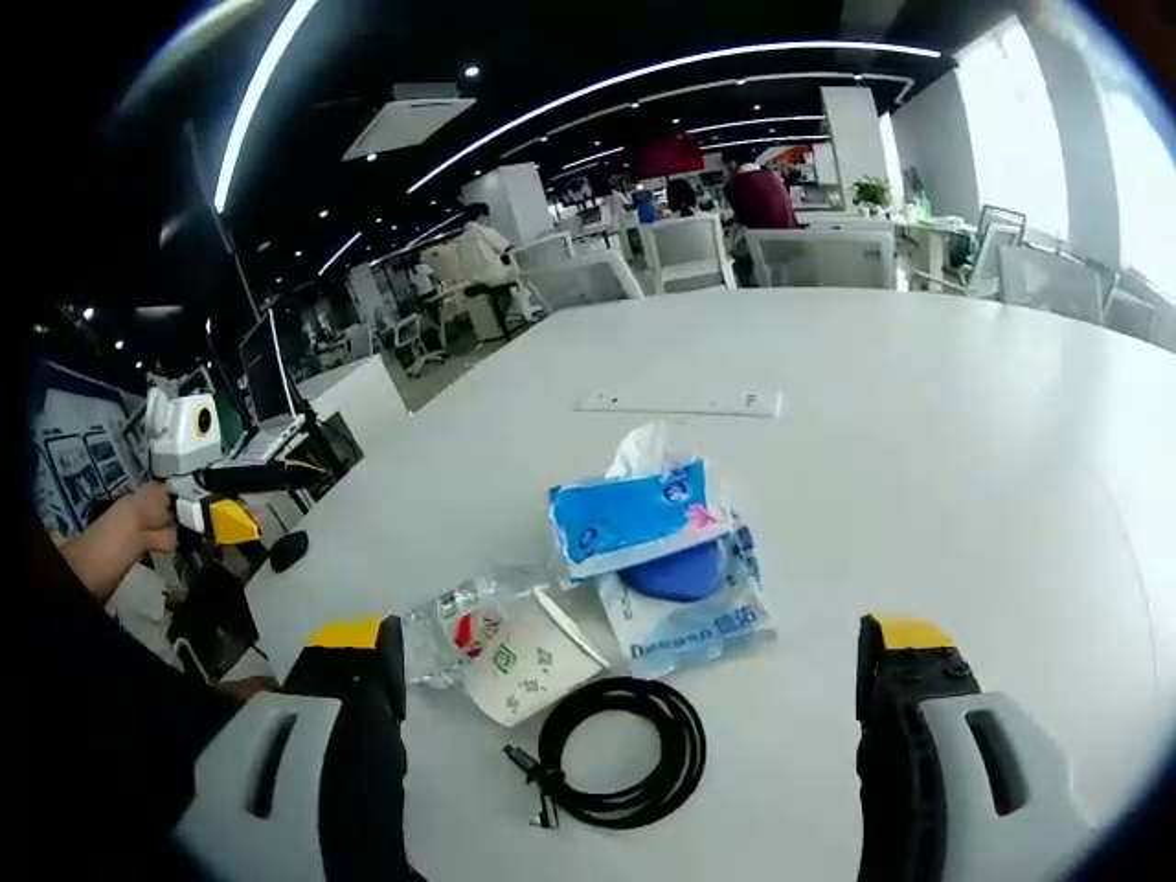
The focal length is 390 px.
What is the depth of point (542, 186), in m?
4.31
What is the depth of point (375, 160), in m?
3.12
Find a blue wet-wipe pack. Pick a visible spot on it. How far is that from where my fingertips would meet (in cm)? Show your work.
Where the fingertips would meet: at (651, 608), depth ≈ 12.8 cm
Blue wet-wipe pack: at (614, 524), depth ≈ 30.0 cm
Forward = object depth − fingertip depth = 30.0 − 12.8 = 17.2 cm
Right of the fingertips ≈ -1.5 cm
Down from the fingertips ≈ 0.3 cm
Total distance = √(forward² + right² + down²) = √(17.2² + (-1.5)² + 0.3²) = 17.3 cm
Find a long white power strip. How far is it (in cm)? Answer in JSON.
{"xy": [765, 405], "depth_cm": 48.0}
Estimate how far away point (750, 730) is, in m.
0.19
